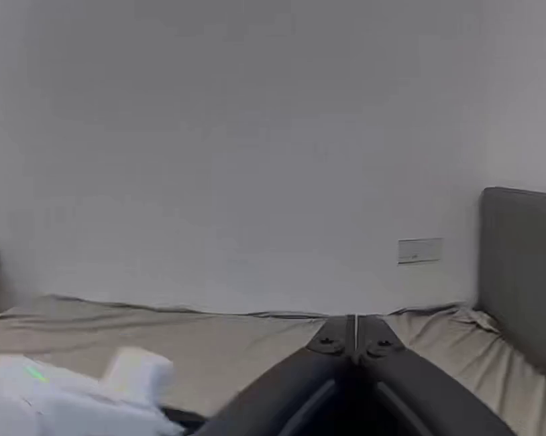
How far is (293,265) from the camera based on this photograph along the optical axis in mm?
1479

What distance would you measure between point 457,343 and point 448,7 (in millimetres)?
1285

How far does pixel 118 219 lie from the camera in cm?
155.1

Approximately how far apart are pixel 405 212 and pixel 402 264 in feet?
0.685

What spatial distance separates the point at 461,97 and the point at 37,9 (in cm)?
201.7

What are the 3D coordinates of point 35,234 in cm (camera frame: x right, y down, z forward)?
(-113.2, 11.2, 162.6)

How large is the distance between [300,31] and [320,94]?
0.269m

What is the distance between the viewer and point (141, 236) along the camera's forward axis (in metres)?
1.546

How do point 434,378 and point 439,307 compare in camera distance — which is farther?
point 439,307

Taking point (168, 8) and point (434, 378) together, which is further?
point (168, 8)

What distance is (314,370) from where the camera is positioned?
8.7 centimetres

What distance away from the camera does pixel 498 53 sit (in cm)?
114.8

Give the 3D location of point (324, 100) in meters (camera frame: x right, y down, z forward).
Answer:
(0.185, -0.439, 1.372)

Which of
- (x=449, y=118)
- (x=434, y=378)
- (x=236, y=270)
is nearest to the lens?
(x=434, y=378)

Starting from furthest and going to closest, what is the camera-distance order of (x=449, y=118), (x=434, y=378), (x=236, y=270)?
(x=236, y=270) → (x=449, y=118) → (x=434, y=378)

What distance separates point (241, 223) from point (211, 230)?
125 mm

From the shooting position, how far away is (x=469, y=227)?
136.6cm

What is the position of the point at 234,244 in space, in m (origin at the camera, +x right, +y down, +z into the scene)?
(-0.152, 0.103, 1.496)

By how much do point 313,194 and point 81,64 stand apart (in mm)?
1167

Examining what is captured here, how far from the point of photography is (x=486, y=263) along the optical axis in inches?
50.00

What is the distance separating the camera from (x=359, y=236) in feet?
4.687

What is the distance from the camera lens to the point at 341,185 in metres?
1.409
